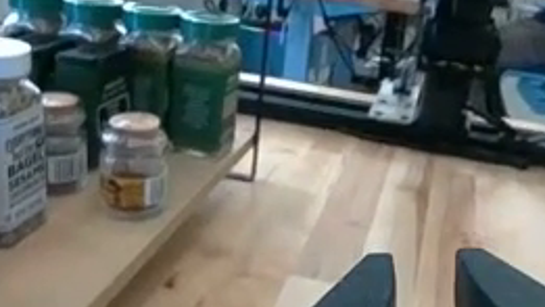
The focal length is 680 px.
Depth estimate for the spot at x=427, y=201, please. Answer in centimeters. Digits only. 61.3
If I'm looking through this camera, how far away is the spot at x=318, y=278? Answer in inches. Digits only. 18.7
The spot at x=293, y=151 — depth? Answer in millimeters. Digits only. 700
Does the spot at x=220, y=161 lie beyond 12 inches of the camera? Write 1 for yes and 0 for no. 1
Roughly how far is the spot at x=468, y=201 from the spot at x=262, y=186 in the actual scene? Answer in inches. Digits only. 7.6
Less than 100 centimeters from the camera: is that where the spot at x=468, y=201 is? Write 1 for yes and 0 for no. 1
